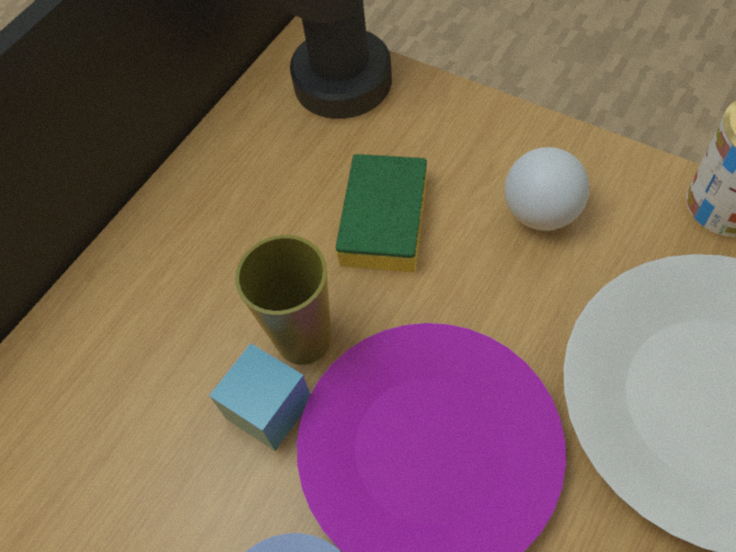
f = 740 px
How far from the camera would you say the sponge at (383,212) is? Somewhere near 66.6 cm.
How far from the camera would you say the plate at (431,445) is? Somewhere near 58.3 cm.
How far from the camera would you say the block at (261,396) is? Somewhere near 56.3 cm.
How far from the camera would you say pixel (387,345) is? Somewhere near 61.8 cm.
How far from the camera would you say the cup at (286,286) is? Somewhere near 61.2 cm.
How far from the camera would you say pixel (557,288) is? Somewhere near 64.9 cm.
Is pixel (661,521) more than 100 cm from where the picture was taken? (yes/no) No
